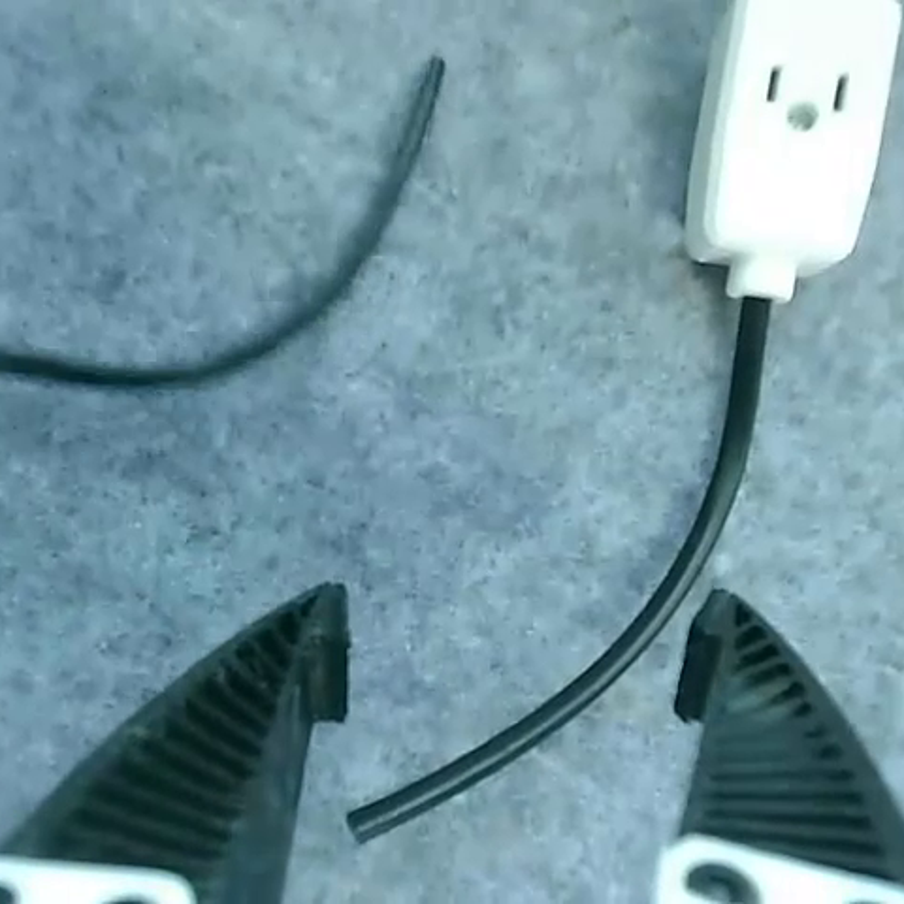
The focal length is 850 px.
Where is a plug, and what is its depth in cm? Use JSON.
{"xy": [797, 89], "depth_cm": 14.8}
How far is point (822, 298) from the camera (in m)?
0.168
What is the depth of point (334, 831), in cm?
14.8
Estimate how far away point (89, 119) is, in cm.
16.5
